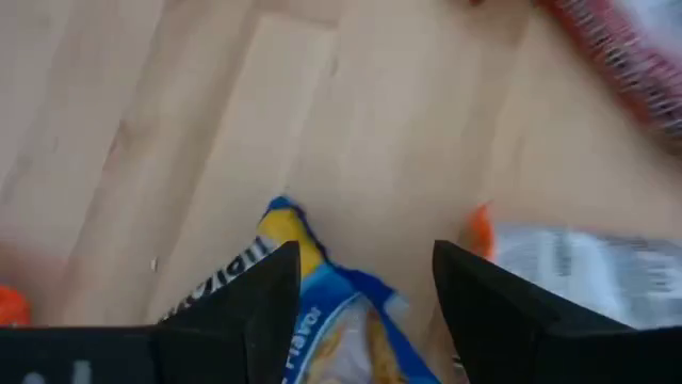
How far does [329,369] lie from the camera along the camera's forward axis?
0.420ft

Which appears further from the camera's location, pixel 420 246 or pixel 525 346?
pixel 420 246

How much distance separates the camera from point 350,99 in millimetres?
175

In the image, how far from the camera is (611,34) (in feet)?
0.52

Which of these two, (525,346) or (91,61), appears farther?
(91,61)

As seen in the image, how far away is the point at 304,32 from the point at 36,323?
19.4 centimetres

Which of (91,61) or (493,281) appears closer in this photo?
(493,281)

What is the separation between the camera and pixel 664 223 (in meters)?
0.17

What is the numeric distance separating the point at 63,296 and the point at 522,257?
0.21 m

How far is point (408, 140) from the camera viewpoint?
0.17 meters

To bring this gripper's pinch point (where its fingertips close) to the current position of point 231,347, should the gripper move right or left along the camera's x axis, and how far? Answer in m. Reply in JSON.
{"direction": "left", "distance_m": 0.027}

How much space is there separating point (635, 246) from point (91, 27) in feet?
0.90

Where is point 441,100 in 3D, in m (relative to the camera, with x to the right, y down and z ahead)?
(0.052, -0.048, 0.175)

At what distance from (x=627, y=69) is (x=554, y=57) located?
31 mm

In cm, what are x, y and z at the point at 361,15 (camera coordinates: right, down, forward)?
(1.2, -9.3, 17.9)

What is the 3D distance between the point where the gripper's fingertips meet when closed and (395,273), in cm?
6.3

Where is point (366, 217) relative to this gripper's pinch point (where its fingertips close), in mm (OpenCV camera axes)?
(3, -8, 60)

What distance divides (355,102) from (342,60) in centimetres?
2.4

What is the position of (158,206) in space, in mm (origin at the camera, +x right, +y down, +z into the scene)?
(-89, 6, 169)

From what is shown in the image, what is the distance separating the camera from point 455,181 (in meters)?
0.17

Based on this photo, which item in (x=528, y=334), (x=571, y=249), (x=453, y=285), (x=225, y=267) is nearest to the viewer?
(x=528, y=334)

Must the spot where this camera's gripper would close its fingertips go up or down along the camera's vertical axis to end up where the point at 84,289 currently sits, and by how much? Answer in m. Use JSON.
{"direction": "down", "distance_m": 0.027}

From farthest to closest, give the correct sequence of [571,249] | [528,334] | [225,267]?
1. [225,267]
2. [571,249]
3. [528,334]

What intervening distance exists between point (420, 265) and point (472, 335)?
0.09 meters

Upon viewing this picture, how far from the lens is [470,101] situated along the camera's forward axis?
0.573 feet

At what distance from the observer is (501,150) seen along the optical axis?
0.17 meters

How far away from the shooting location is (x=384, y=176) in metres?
0.17
